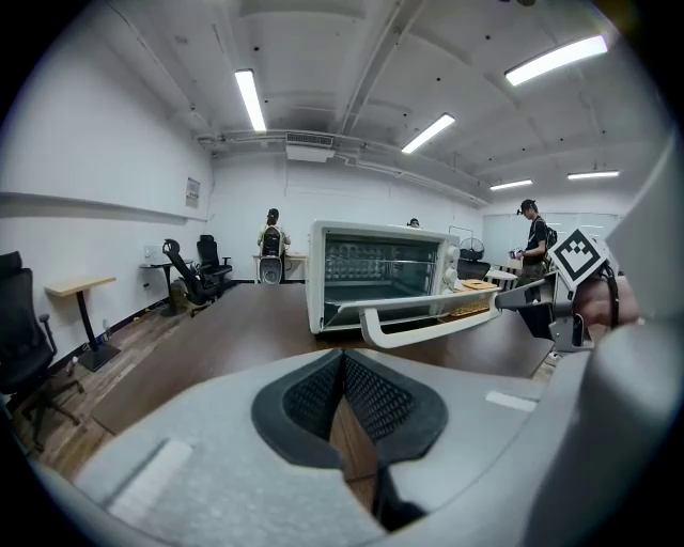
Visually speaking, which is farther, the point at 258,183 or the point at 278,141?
the point at 258,183

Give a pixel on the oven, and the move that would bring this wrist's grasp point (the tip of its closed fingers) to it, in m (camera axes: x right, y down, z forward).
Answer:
(379, 271), offset (0.151, -0.054, 0.529)

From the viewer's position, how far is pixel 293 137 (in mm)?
2433

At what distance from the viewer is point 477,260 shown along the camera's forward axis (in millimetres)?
1695

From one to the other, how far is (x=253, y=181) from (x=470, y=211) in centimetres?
654.3

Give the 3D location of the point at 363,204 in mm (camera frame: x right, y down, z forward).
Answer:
(567, -1642, 3723)

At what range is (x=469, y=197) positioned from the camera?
3956 millimetres

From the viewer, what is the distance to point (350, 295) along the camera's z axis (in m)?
0.436

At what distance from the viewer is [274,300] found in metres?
0.593

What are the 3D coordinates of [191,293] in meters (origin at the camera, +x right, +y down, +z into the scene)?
(-1.690, 0.242, 1.444)

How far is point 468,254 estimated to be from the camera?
171.9cm

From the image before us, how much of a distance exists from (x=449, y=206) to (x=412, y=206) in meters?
1.462

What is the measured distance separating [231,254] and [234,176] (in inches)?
71.68

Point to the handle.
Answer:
(430,331)

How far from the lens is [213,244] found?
9.989 feet

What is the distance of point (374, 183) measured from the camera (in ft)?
12.098

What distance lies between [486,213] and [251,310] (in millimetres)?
6938

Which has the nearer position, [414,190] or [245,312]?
[245,312]

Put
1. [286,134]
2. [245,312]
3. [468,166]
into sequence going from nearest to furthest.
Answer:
[245,312]
[286,134]
[468,166]
